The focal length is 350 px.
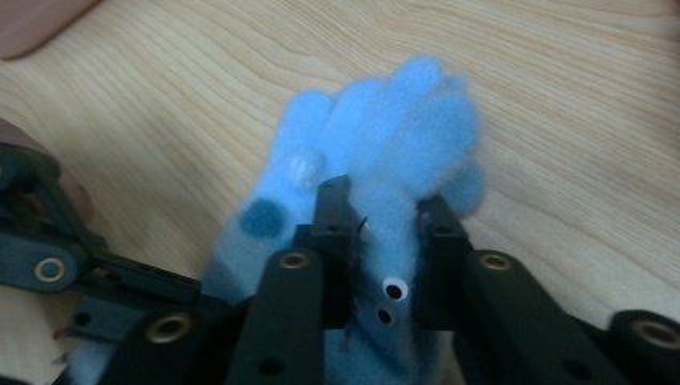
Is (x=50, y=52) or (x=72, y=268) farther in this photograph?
(x=50, y=52)

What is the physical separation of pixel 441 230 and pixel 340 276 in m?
0.023

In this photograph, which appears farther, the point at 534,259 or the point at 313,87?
the point at 313,87

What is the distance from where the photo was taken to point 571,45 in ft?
0.424

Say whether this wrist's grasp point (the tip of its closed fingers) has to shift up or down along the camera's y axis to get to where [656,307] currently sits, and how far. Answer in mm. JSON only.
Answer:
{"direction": "down", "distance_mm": 23}

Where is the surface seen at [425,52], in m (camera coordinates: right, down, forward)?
(0.036, -0.058, 0.144)

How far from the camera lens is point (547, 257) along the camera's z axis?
101mm

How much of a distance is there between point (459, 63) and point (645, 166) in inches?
2.77

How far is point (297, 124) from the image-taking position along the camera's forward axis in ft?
0.347

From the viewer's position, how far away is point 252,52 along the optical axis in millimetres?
168

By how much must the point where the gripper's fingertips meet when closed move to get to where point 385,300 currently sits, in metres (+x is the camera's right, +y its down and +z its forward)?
(0.001, 0.017, -0.038)

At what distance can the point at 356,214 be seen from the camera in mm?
78

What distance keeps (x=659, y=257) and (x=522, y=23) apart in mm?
98

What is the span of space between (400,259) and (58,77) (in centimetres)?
22.4

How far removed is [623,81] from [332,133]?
0.103 meters

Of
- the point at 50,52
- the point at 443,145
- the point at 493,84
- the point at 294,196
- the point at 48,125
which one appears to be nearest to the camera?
the point at 443,145

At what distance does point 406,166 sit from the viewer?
7.8 cm

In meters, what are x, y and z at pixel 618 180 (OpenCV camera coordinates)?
(0.085, -0.004, 0.105)

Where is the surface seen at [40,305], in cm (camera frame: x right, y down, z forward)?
(-11.4, 4.3, 13.2)

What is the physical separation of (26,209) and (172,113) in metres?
0.089

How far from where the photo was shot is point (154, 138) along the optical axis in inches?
6.19

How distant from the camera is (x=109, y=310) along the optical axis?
0.066 m

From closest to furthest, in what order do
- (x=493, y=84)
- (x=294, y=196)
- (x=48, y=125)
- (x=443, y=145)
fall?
1. (x=443, y=145)
2. (x=294, y=196)
3. (x=493, y=84)
4. (x=48, y=125)

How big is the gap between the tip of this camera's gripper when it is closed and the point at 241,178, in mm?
54

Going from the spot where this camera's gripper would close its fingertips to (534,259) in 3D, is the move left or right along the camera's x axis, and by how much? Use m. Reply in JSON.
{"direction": "right", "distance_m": 0.048}

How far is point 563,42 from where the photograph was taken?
13.1 centimetres

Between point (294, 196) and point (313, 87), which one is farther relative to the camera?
point (313, 87)
